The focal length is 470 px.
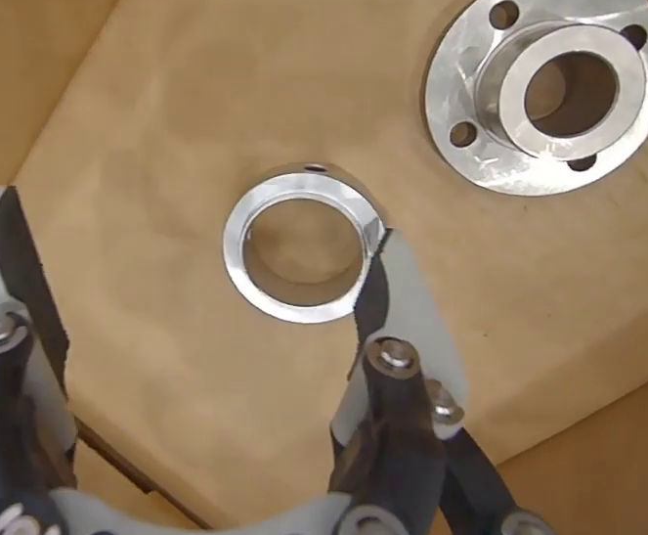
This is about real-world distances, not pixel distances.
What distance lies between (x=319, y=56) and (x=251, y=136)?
0.030m

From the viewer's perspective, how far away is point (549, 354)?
0.550 feet

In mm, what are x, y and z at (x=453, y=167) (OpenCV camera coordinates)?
(35, -28, 140)

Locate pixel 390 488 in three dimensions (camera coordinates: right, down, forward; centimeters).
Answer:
(0.9, 3.2, 7.3)

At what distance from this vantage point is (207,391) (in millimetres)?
185

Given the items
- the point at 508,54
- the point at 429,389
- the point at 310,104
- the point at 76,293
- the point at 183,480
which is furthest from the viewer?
the point at 183,480

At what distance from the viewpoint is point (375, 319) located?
109mm

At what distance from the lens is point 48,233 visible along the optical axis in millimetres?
161

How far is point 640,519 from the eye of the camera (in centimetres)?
14.7

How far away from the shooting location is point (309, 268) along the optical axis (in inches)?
6.32

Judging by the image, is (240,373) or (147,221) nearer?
(147,221)

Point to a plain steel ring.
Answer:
[298, 257]

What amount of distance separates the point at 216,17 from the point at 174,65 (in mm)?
19

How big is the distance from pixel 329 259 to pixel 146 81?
83mm

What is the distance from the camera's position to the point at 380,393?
8.8 centimetres

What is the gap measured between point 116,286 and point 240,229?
0.202 feet

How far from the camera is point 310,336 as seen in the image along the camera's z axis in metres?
0.171

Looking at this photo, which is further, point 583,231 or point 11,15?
point 583,231
